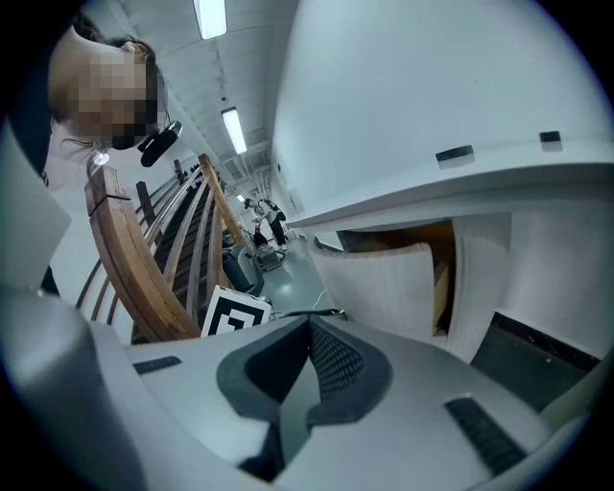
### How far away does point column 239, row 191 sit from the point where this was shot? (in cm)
Close to 400.4 cm.

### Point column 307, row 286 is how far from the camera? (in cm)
Somewhere near 168.1 cm.

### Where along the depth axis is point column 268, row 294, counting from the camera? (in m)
The camera is 1.816 m from point column 268, row 294.

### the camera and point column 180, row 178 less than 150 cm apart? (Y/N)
N.

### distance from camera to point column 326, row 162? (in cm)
Depth: 122.6 cm.

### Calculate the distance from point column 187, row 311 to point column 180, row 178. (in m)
Looks like 5.369 m.

